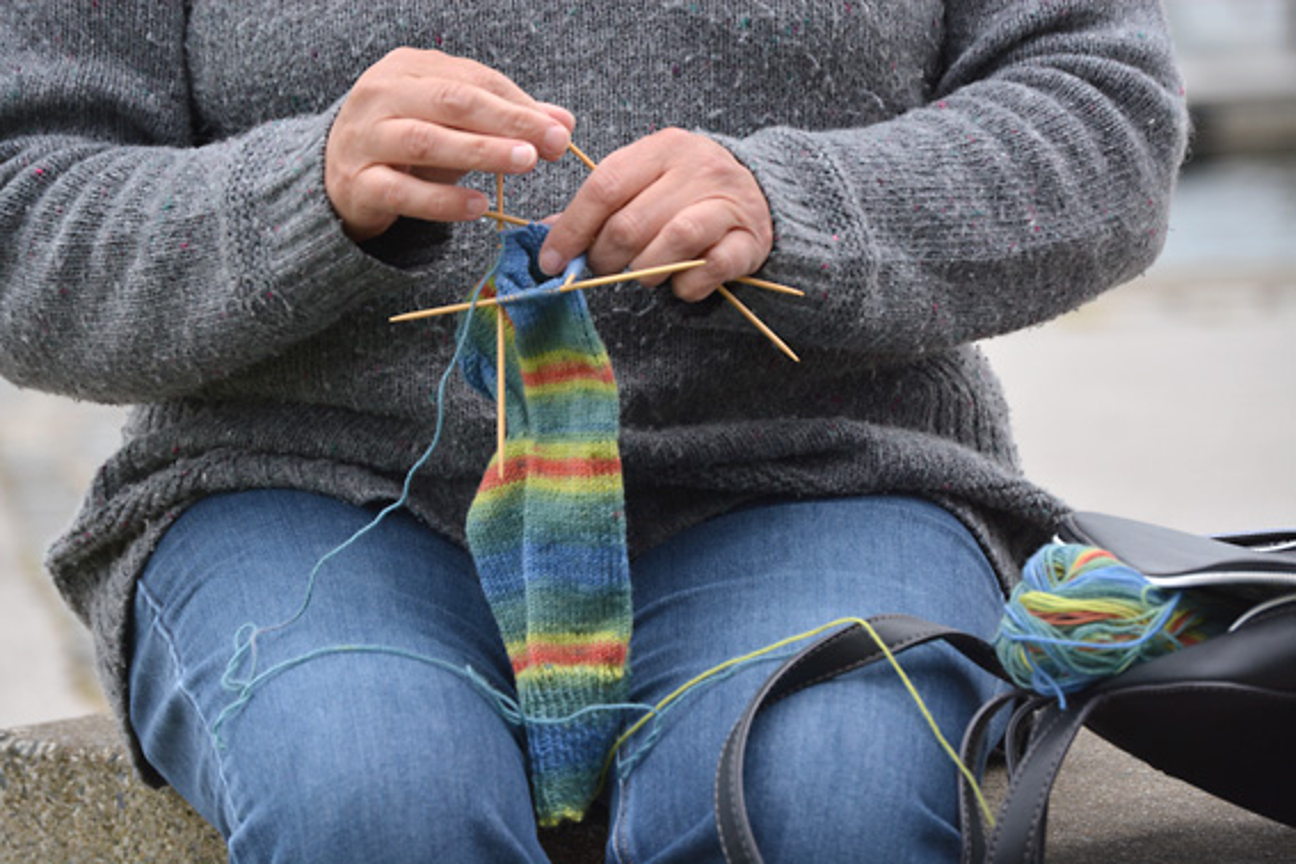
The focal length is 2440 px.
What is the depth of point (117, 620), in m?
1.593
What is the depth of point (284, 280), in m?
1.445
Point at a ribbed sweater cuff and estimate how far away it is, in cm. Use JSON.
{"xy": [298, 229], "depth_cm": 143.0}
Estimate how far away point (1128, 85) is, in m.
1.597
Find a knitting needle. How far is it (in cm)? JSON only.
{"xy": [563, 289], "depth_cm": 140.3}
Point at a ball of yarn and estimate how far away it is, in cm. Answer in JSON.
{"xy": [1089, 620], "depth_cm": 135.1}
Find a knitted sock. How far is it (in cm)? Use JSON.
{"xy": [554, 526], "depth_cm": 145.8}
